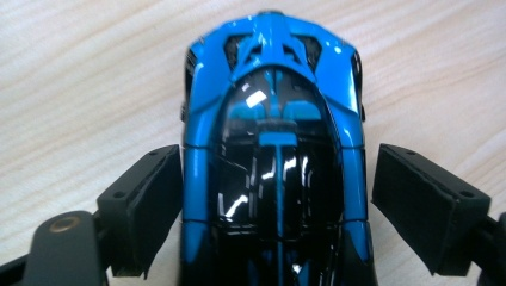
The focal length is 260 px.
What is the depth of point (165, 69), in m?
0.12
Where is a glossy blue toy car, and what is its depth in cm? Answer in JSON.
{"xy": [276, 230], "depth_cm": 7.0}
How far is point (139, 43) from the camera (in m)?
0.13
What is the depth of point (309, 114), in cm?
7.6
